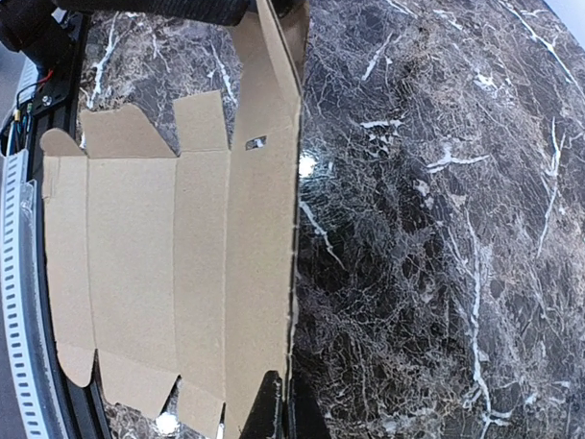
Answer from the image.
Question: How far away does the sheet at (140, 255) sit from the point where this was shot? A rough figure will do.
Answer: It's 0.22 m away.

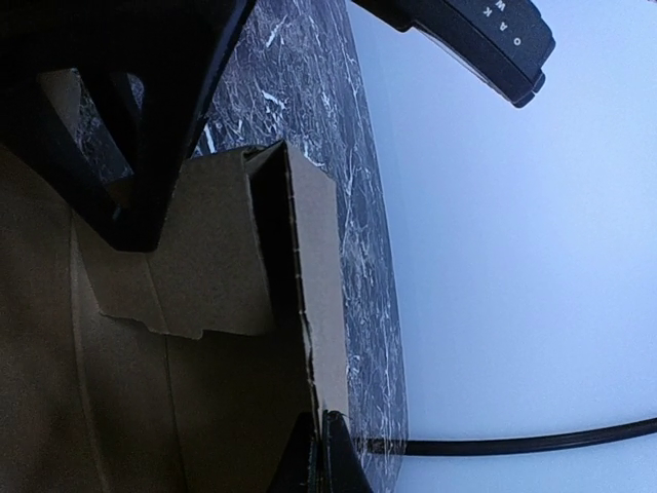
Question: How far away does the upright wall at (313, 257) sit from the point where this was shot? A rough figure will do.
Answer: It's 0.10 m away.

